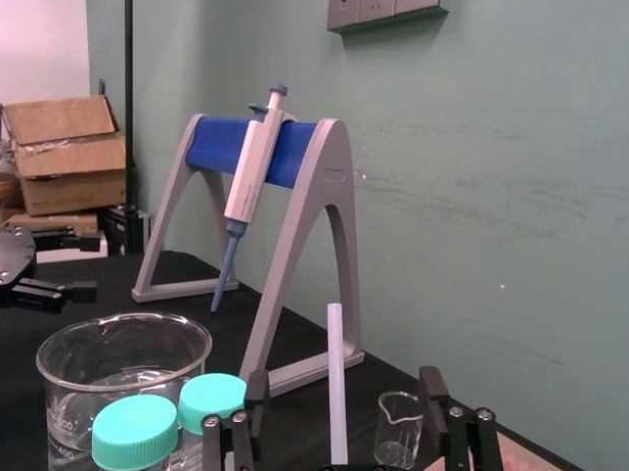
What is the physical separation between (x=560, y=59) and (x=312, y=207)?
449mm

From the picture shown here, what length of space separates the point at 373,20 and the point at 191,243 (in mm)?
1049

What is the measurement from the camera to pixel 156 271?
28.40 inches

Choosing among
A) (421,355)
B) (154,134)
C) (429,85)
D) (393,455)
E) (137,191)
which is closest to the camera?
(393,455)

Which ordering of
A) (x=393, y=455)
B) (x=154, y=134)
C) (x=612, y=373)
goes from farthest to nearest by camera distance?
(x=154, y=134) > (x=612, y=373) > (x=393, y=455)

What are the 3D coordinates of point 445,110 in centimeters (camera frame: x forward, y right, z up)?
(69.0, 22.5, 21.5)

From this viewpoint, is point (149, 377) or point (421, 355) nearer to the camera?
point (149, 377)

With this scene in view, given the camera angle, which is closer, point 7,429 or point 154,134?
point 7,429

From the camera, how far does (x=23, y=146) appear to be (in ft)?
5.00

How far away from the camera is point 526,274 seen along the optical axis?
609 mm

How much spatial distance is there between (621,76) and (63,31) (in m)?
2.60

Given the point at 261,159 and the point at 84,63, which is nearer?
the point at 261,159

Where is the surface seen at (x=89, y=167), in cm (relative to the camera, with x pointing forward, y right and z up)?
(163.3, -90.8, 27.7)

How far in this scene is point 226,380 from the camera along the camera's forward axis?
20.8 centimetres

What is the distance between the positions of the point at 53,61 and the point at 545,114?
2515 millimetres

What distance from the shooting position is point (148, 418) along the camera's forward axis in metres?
0.17

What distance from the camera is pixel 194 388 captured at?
0.646 feet

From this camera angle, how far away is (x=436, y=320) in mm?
731

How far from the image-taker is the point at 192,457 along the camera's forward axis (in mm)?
189

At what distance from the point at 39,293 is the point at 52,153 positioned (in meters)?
1.51

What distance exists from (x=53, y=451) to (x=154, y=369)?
0.07 meters

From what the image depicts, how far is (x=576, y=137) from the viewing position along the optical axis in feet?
1.80

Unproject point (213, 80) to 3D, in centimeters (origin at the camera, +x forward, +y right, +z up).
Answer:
(125.6, -31.4, 48.3)
